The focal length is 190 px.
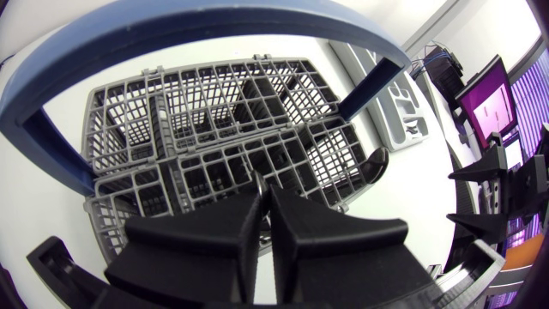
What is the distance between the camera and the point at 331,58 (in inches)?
17.26

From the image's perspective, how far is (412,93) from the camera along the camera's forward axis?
0.483m

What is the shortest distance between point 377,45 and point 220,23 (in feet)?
0.222

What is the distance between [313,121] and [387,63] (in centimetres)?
7.6

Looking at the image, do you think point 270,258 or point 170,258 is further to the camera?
point 270,258

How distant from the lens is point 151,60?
0.265m

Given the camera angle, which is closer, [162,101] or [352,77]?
[162,101]

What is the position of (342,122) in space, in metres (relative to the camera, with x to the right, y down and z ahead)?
(0.070, -0.016, 0.169)

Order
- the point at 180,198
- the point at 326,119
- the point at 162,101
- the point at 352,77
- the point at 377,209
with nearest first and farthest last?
the point at 180,198, the point at 162,101, the point at 326,119, the point at 377,209, the point at 352,77

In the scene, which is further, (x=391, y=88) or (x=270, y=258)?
(x=391, y=88)

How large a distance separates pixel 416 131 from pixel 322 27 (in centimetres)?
60.0

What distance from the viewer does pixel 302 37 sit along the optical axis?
0.436 meters

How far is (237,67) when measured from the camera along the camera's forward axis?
157 millimetres

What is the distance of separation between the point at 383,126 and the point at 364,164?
0.819 feet

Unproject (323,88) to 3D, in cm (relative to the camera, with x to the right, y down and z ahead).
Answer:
(5.7, -5.0, 18.1)

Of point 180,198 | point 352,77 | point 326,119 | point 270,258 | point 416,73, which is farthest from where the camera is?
point 416,73

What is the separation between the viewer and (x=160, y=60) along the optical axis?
271 mm

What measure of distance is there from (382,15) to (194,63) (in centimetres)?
93.3

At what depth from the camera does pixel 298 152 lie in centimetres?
14.5

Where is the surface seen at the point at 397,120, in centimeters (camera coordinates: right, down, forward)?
(31.0, -4.6, 38.3)

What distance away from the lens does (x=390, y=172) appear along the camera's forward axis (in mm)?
344

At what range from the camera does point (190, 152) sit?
11.5 centimetres

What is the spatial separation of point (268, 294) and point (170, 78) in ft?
0.840
